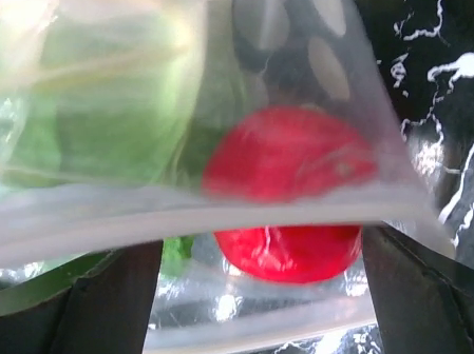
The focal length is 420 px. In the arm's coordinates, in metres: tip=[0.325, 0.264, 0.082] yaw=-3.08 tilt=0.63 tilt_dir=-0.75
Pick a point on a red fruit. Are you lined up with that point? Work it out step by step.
Red fruit: at (288, 153)
Going straight down, the gripper lands at: (265, 223)
Gap right in the image ~ 0.002 m
Gap up in the image ~ 0.022 m
Image right, in the arm's axes = (cos(yaw), sin(yaw)) = (cos(-3.08), sin(-3.08)) = (-0.998, -0.062)
Image up, in the arm's axes = (-sin(yaw), cos(yaw)) = (0.062, -0.998)
Move = gap right * image right + gap up * image up = 0.002 * (-0.998, -0.062) + 0.022 * (0.062, -0.998) = (-0.001, -0.022) m
Target = tip + move = (0.325, 0.264) + (-0.001, -0.022) = (0.324, 0.242) m
Length of the move = sqrt((-0.001)**2 + (-0.022)**2) = 0.022 m
Lined up (within 0.02 m)? 0.022 >= 0.02, so no
